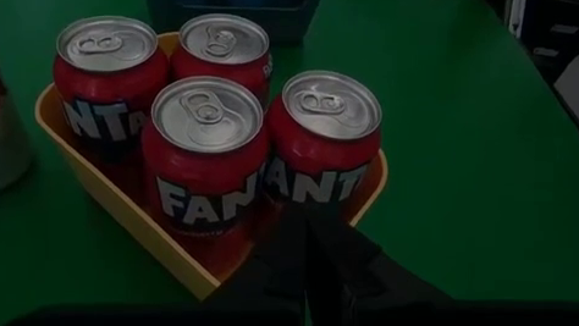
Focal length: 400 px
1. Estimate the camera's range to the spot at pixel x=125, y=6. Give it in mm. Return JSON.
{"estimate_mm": 468}
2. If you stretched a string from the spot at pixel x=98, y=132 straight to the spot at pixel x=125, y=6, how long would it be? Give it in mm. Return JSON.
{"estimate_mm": 315}
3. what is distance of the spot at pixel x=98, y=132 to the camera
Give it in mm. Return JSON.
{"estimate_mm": 222}
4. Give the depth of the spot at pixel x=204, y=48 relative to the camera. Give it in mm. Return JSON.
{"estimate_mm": 229}
